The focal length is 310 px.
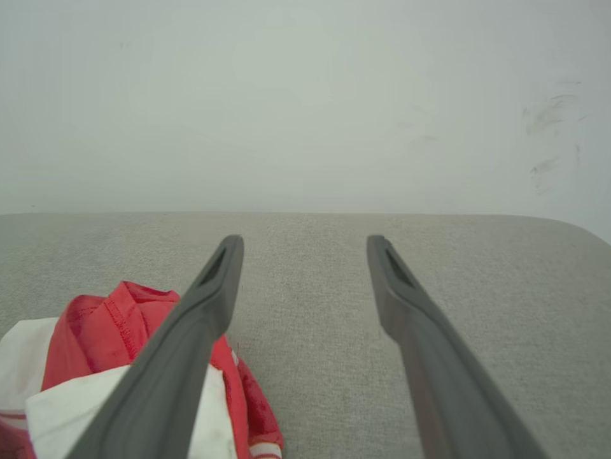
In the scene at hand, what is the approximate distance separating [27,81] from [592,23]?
0.999 metres

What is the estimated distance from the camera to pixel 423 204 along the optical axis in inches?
24.45

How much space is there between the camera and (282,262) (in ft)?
1.171

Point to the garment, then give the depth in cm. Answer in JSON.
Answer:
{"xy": [87, 331], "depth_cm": 20.1}

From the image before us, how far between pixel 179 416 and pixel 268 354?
0.204m

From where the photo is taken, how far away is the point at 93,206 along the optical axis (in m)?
0.709

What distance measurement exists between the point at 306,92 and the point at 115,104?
37.2 centimetres

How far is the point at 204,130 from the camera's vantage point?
59.3 centimetres

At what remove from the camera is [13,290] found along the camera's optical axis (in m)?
0.335

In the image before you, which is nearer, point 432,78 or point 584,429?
point 584,429

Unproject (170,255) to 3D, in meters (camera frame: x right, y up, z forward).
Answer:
(-0.165, -0.032, 0.379)

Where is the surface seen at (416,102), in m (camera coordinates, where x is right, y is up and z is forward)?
(0.191, 0.218, 0.533)

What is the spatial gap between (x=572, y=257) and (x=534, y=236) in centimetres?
5.2

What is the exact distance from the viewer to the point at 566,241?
391 millimetres

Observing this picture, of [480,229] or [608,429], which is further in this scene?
[480,229]

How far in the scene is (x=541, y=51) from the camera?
1.562ft

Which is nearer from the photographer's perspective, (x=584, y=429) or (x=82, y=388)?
(x=82, y=388)

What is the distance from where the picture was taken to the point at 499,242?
0.387 metres
